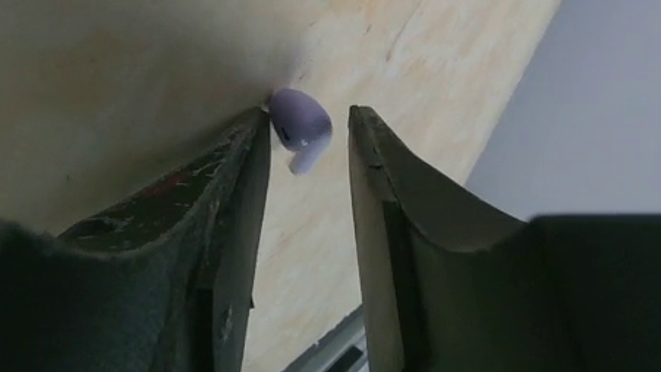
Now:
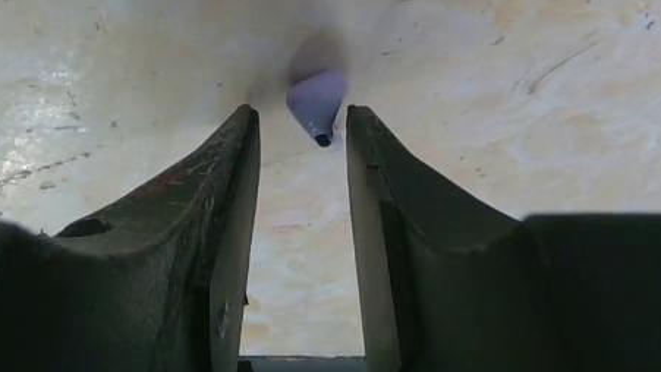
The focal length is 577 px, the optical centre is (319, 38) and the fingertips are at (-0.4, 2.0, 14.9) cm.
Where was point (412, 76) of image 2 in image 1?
[319, 87]
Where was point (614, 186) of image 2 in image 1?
[433, 106]
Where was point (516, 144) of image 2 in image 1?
[381, 106]
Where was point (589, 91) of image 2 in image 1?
[418, 40]
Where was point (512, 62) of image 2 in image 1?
[376, 41]
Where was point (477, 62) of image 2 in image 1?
[357, 52]
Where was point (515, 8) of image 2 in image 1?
out of view
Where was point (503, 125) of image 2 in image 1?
[373, 95]
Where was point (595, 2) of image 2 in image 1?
out of view
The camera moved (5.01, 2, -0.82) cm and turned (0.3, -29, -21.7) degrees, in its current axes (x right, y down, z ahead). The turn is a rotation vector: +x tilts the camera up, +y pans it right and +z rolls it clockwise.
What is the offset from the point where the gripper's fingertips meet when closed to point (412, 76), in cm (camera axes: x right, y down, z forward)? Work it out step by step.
In image 1: (319, 87)
Lens distortion: small
Corrected for the turn = (319, 87) rotated by (-0.3, 29, 21.7) degrees = (608, 153)
Parallax in x = 608 - 412 = 196 px
Pixels from centre = 608 - 319 = 289 px
Depth = (focal length × move right - pixels from centre × move ahead) / parallax = (577 × 5.01 - 289 × (-0.82)) / 196 = (2890.77 - (-236.98)) / 196 = 3127.75 / 196 = 16.0 cm
Right of the camera = (x - centre x) × depth / focal length = (412 - 319) × 16.0 / 577 = 2.6 cm
Down from the camera = (y - centre y) × depth / focal length = (76 - 38) × 16.0 / 577 = 1.1 cm
From the fingertips = (right, down, depth) - fingertips = (2.6, 1.1, 16.0) - (-0.4, 2.0, 14.9) = (3.0, -0.9, 1.1) cm
Between the fingers? maybe
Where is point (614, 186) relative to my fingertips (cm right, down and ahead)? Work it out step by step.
In image 1: (433, 106)
Lens distortion: small
Corrected for the turn = (433, 106) rotated by (-0.3, 29, 21.7) degrees = (748, 240)
Parallax in x = 748 - 614 = 134 px
Pixels from centre = 748 - 319 = 429 px
Depth = (focal length × move right - pixels from centre × move ahead) / parallax = (577 × 5.01 - 429 × (-0.82)) / 134 = (2890.77 - (-351.78)) / 134 = 3242.55 / 134 = 24.2 cm
Right of the camera ≈ 12.6 cm
Down from the camera ≈ 6.3 cm
From the fingertips = (right, down, depth) - fingertips = (12.6, 6.3, 24.2) - (-0.4, 2.0, 14.9) = (13.0, 4.3, 9.3) cm
Between the fingers? no
